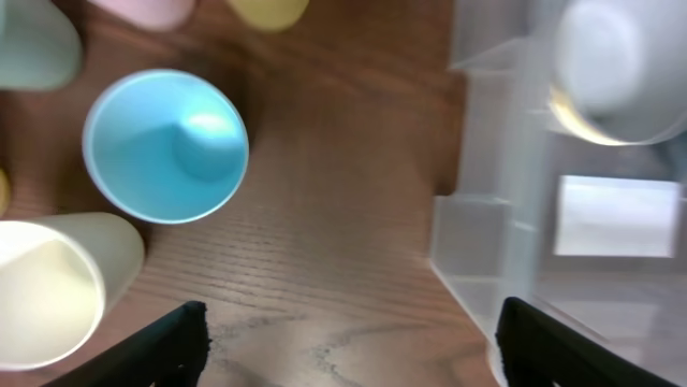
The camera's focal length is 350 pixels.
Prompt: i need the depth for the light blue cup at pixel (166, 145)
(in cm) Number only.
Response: 23.6

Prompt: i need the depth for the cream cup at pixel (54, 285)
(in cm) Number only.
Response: 21.6

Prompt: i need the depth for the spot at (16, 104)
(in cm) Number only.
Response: 22.9

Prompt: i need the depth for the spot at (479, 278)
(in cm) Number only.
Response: 30.2

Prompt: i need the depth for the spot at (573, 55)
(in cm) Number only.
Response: 26.8

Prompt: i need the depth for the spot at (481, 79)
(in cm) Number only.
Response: 28.0

